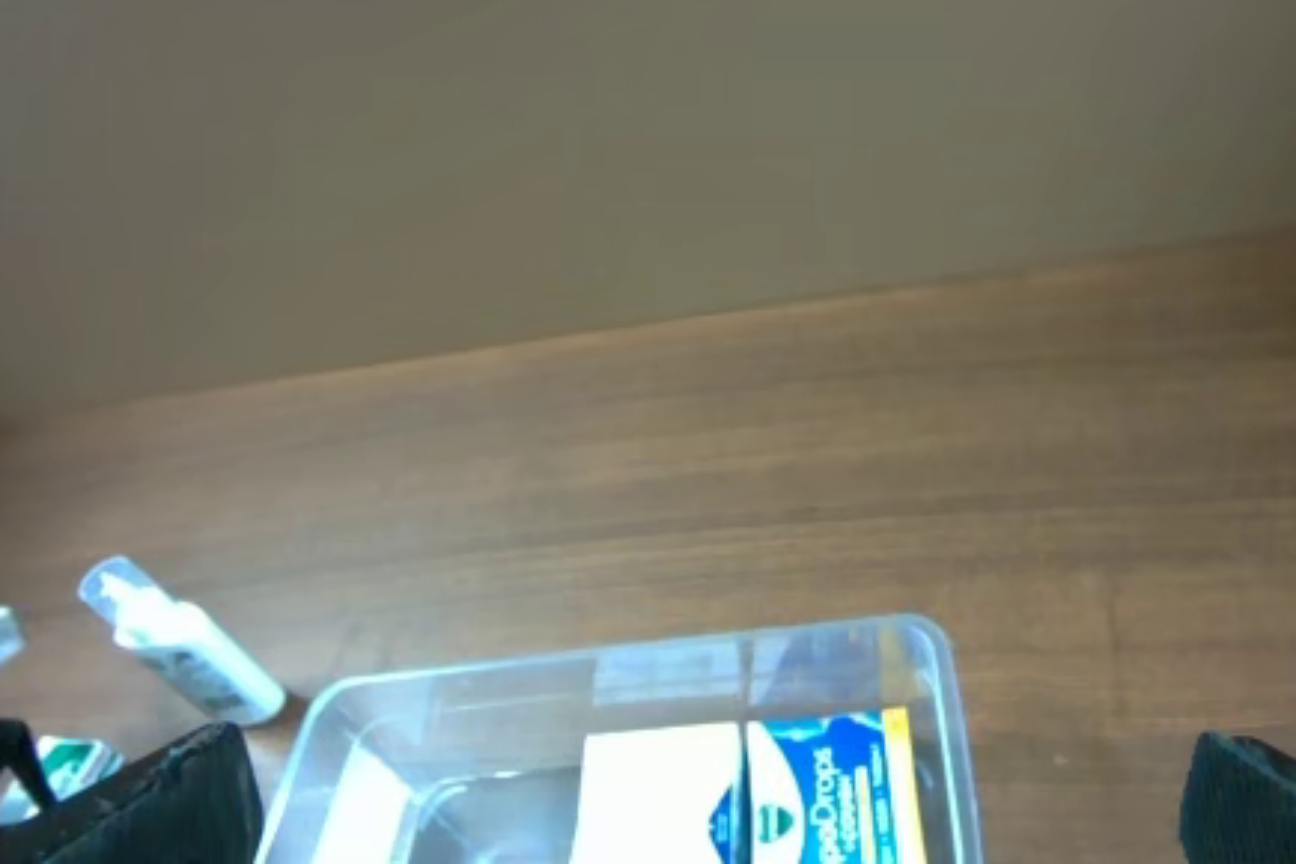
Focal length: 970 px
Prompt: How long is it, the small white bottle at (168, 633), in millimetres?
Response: approximately 139 mm

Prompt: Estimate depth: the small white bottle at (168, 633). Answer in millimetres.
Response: approximately 548 mm

